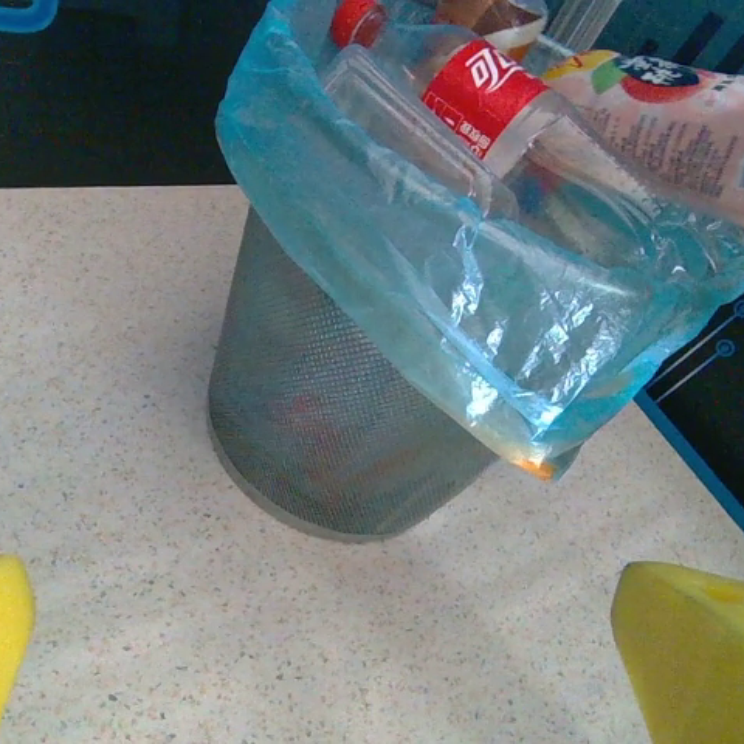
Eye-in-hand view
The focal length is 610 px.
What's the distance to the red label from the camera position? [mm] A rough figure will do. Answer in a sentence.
The red label is at a depth of 288mm.
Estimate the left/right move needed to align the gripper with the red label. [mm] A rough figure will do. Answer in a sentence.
Taken left-right from the claw, the red label is located 76mm right.
